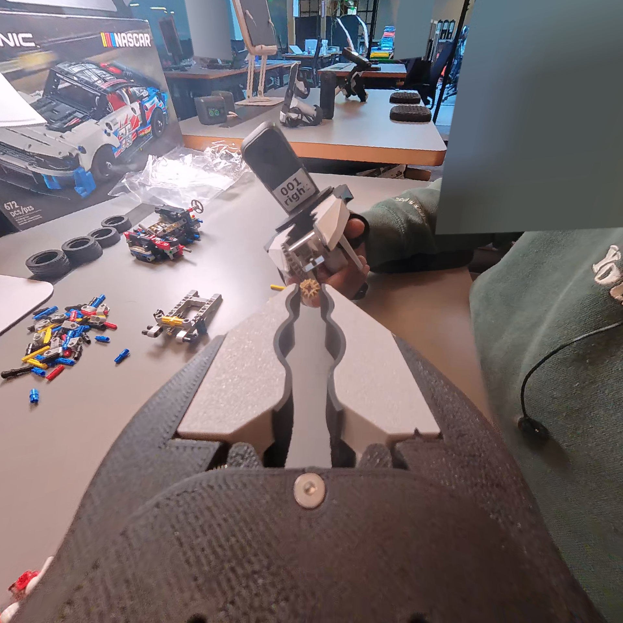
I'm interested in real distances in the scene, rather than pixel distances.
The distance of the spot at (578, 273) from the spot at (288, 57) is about 654.4 cm.
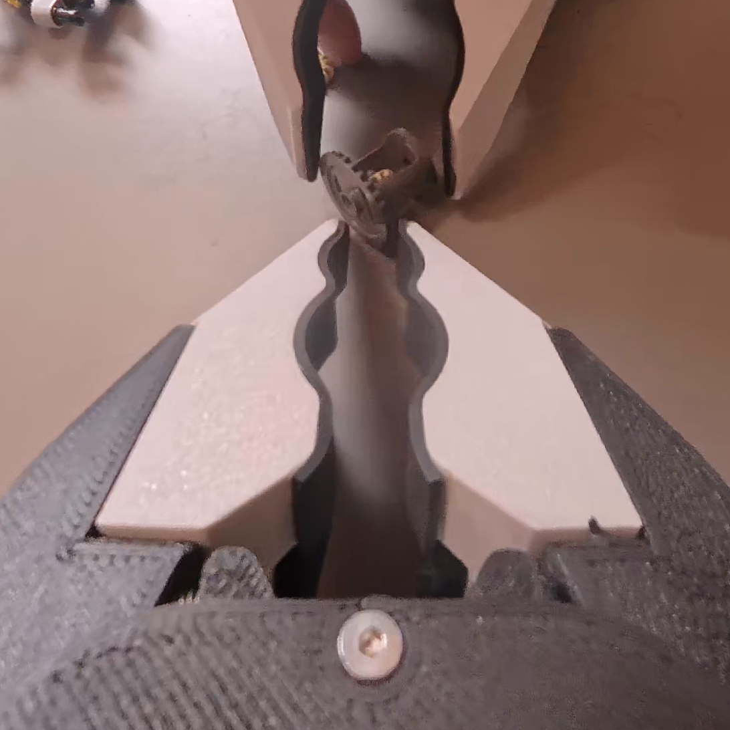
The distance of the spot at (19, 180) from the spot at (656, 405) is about 20.6 cm.
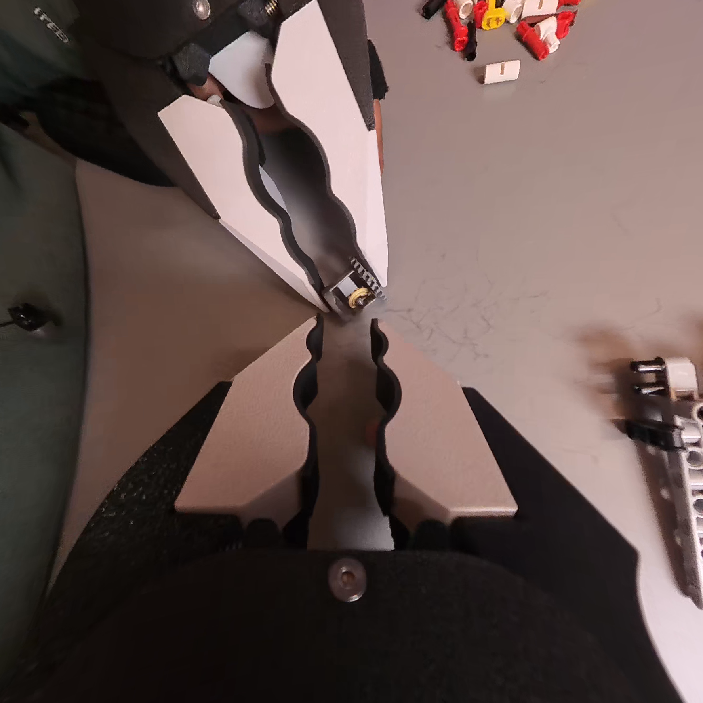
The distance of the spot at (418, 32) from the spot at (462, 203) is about 11.7 cm.
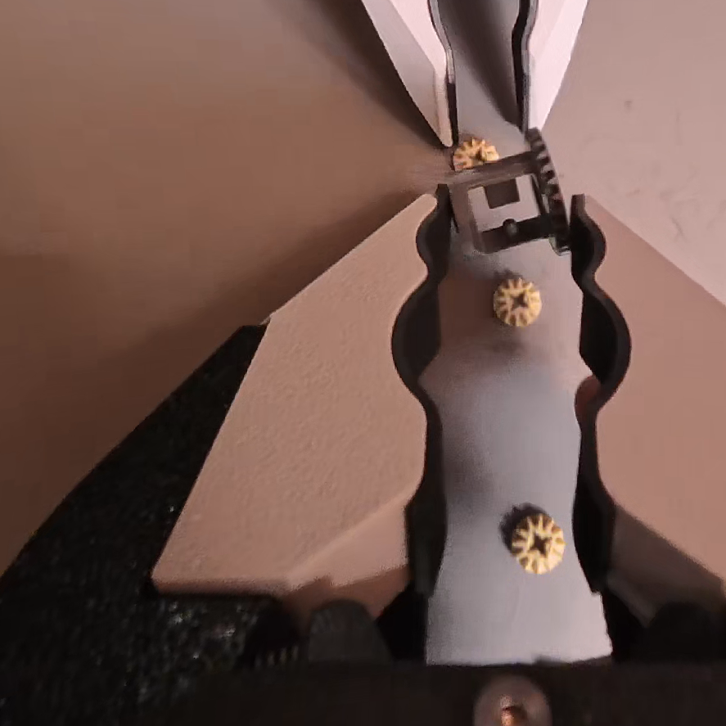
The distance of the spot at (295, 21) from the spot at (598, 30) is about 9.0 cm.
